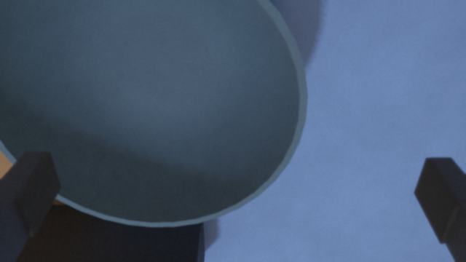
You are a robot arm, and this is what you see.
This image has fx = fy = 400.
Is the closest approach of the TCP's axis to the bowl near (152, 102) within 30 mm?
No.

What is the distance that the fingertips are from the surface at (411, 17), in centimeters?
13.1 cm.

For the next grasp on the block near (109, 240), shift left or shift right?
Left.

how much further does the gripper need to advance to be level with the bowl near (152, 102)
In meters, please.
0.100 m.

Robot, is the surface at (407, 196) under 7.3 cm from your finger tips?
No.

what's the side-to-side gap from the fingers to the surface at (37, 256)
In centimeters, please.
10.7 cm left.

